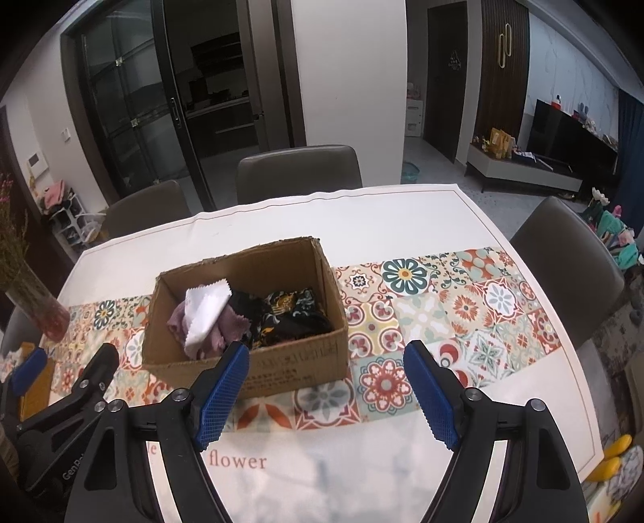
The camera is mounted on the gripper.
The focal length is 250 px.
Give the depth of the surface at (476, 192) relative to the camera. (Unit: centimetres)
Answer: around 204 centimetres
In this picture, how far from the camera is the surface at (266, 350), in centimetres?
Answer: around 22 centimetres
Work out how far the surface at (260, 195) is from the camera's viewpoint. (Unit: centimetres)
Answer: around 70 centimetres
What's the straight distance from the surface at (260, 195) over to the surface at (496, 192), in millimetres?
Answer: around 2478 millimetres
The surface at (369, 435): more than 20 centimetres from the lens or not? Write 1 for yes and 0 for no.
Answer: 1
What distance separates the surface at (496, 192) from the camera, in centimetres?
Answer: around 205 centimetres
